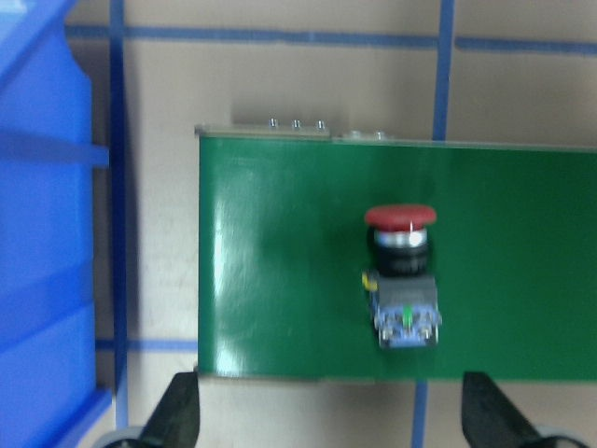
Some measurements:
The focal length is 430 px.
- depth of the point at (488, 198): 26 centimeters
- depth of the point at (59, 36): 26 centimeters
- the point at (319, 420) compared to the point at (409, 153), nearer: the point at (409, 153)
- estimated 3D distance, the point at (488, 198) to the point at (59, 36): 28 centimeters
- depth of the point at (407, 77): 32 centimeters
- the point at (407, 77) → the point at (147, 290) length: 26 centimeters
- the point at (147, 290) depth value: 34 centimeters
